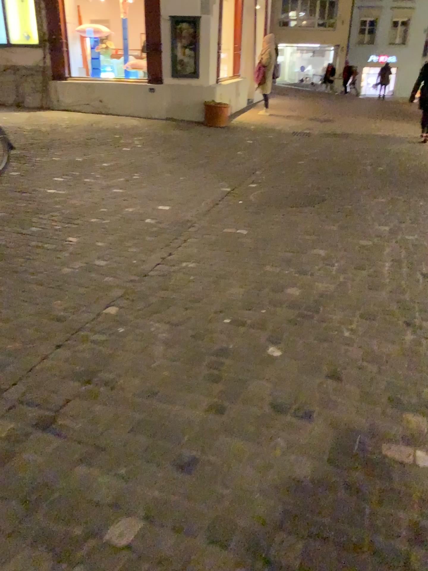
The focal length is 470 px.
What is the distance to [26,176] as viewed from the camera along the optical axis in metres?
4.91

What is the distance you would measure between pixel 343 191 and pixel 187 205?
5.64 feet

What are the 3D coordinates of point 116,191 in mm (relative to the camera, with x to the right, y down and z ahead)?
(-952, -856, 4637)

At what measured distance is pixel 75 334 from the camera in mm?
2336

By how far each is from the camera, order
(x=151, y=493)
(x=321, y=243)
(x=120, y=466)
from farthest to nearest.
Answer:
(x=321, y=243) → (x=120, y=466) → (x=151, y=493)

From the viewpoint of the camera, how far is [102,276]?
116 inches

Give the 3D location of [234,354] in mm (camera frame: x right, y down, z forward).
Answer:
(98, 351, 2205)

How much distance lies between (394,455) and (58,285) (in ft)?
6.59

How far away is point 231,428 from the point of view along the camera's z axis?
1.75 metres

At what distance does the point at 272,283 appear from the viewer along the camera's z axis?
115 inches

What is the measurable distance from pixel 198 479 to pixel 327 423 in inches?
21.5

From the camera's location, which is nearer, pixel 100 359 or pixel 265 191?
pixel 100 359

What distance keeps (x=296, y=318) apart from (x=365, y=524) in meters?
1.24

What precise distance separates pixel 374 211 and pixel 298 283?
71.0 inches

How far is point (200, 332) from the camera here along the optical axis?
2385mm

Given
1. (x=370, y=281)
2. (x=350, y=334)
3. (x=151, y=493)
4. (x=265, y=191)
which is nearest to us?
(x=151, y=493)

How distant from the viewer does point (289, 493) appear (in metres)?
1.48

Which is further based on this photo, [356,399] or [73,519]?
[356,399]

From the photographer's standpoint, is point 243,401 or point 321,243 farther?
point 321,243

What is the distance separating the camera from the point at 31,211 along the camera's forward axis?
395 centimetres

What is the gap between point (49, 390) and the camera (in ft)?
6.37

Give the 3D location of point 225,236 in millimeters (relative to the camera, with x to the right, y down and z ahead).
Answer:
(94, -333, 3684)

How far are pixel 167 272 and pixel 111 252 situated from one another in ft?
1.64
